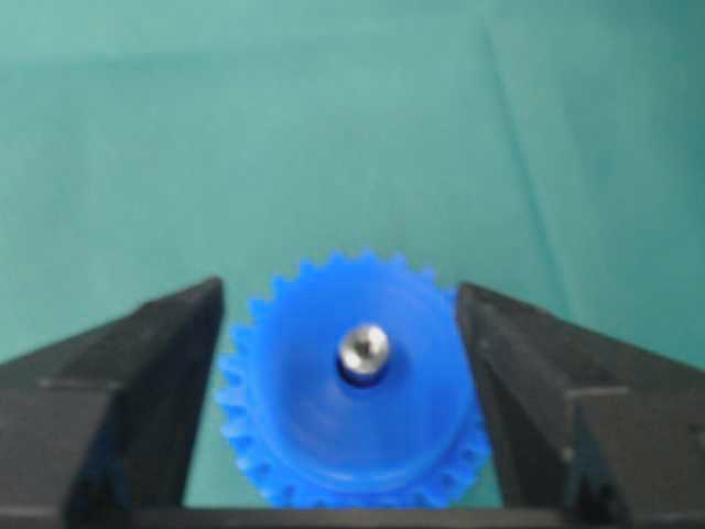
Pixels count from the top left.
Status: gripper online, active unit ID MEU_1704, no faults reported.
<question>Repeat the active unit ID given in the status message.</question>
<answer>The active unit ID is MEU_1704.</answer>
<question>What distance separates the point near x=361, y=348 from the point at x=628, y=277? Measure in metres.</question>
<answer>0.115 metres.</answer>
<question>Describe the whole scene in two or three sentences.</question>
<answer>A blue toothed gear with a shiny metal piece at its centre sits on a green cloth-like surface. Two dark gripper fingers reach in from the lower left and lower right, on either side of the gear. The cloth has visible creases, and the image is slightly blurry.</answer>
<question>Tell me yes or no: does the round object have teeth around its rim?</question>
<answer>Yes, it has teeth.</answer>
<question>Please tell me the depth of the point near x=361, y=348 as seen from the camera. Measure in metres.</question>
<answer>0.175 metres.</answer>
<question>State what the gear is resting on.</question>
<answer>A green cloth-like surface.</answer>
